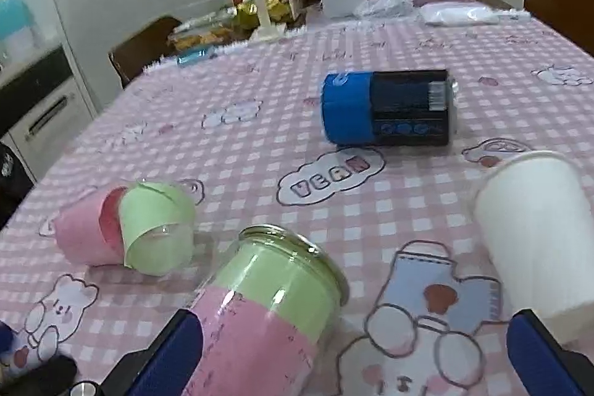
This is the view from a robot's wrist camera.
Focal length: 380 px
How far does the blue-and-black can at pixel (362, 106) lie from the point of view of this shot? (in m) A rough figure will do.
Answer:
That's 0.30 m.
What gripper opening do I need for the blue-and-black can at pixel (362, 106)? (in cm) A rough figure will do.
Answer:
Around 6 cm, I'd say.
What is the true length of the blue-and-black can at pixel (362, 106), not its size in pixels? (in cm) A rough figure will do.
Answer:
It comes to about 11 cm.
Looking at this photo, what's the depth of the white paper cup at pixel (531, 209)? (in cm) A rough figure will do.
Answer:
It's roughly 18 cm from the lens.
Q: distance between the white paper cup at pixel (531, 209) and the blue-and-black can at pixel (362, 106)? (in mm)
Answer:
It comes to 174 mm.
